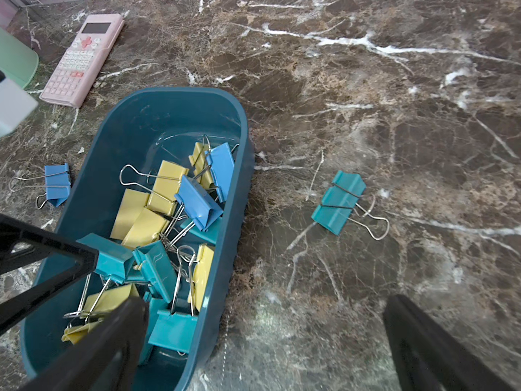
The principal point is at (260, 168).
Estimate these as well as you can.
Please determine the vector pointing from the gripper's fingertips to the pink calculator, with components in centimeters along the camera axes (x forward, y left, z up).
(28.9, 29.1, 18.1)
